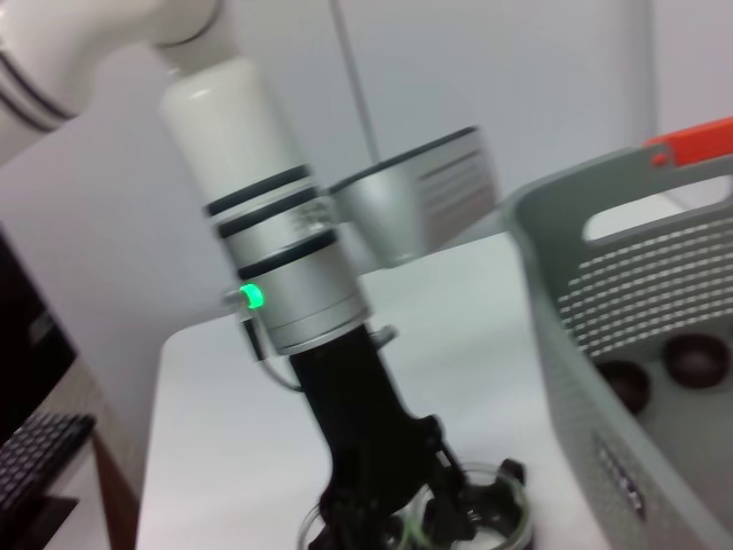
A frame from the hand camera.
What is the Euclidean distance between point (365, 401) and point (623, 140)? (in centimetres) My estimate is 53 cm.
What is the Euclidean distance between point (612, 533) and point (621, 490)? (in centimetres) My estimate is 7 cm.
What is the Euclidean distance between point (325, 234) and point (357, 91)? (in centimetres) My estimate is 37 cm.
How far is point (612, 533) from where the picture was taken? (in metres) The depth is 0.41 m.
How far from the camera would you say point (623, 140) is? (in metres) About 0.79 m from the camera.
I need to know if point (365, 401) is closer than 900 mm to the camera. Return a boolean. True
